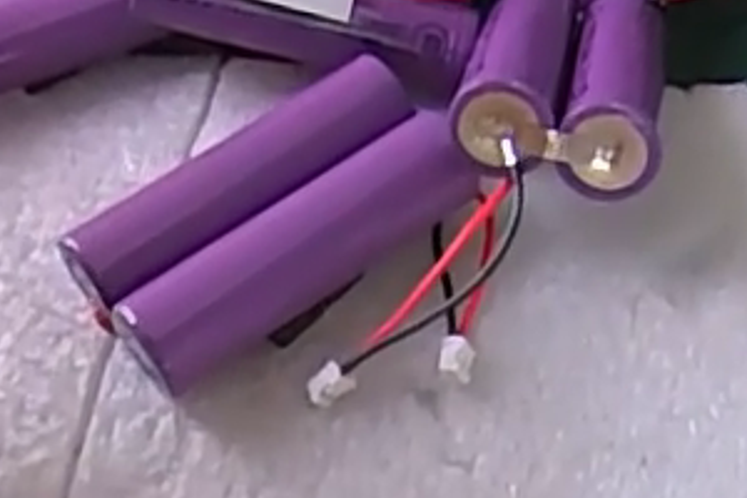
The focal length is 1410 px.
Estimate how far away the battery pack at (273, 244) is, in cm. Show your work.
Edges: (112, 321), (445, 112)
Real size ≈ 6.9 cm
Size in pixels = √((445 - 112)² + (321 - 112)²) = 393 px
Depth = focal length × real size / size in pixels = 1410 × 6.9 / 393 = 24.8 cm
